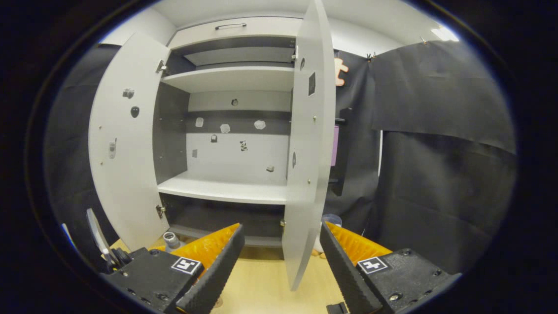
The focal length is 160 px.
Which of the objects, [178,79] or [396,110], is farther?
[396,110]

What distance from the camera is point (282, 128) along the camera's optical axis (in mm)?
686

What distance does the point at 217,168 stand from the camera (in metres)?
0.701

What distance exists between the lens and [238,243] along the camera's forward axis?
12.2 cm

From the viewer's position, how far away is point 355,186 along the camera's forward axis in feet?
3.243

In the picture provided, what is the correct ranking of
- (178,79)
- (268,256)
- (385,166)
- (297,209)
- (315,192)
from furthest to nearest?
(385,166)
(268,256)
(178,79)
(297,209)
(315,192)

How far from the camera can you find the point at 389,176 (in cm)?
81.1

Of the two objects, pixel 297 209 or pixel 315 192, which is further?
pixel 297 209

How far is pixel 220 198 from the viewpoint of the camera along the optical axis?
18.09 inches

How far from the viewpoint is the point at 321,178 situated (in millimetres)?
195

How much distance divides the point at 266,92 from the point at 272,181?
1.467 feet

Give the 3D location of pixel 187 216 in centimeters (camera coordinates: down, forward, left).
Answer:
(30.3, 58.6, 42.1)

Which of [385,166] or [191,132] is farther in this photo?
[385,166]

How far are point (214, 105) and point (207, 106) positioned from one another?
3.8cm

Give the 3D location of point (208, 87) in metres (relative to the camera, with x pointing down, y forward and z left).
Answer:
(-0.346, 0.583, 0.307)

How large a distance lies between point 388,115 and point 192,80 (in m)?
1.057

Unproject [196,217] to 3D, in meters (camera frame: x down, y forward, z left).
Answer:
(0.307, 0.599, 0.376)

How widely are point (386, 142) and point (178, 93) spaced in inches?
46.30

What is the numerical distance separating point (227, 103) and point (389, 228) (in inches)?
47.71

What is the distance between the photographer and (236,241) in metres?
0.117

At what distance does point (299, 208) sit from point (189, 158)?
633mm

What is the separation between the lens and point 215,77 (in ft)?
1.530

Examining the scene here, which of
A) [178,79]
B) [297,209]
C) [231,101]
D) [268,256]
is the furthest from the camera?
[231,101]
